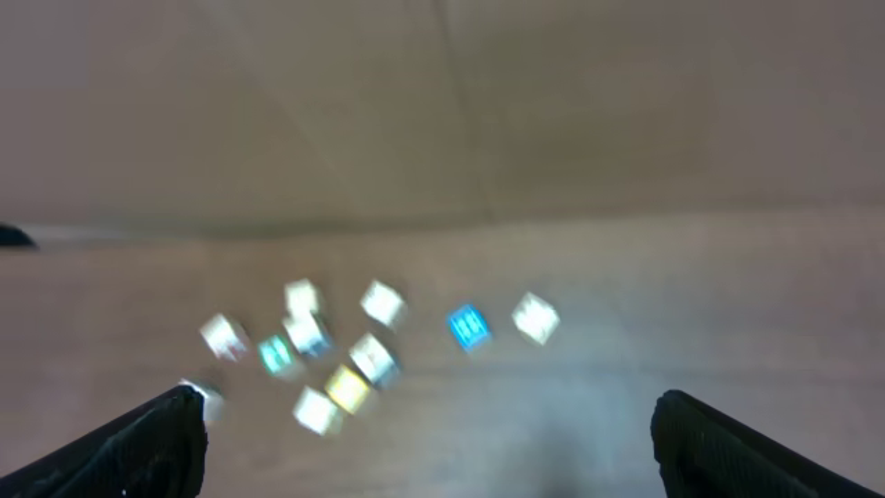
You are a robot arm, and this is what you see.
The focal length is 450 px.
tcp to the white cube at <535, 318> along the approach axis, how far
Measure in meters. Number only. 0.281
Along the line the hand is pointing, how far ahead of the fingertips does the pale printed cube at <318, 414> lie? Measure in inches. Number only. 9.8
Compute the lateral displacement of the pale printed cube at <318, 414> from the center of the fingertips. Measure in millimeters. 116 to the left
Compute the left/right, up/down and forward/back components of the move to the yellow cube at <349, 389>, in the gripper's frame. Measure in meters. 0.088 to the left, 0.232 down, 0.263 forward
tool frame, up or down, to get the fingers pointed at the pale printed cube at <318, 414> down
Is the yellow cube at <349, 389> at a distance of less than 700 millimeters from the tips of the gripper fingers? yes
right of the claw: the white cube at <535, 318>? yes
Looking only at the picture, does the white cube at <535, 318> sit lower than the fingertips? no
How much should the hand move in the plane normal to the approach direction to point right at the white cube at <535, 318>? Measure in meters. 0.089 to the right, 0.163 down
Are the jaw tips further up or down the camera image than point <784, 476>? up
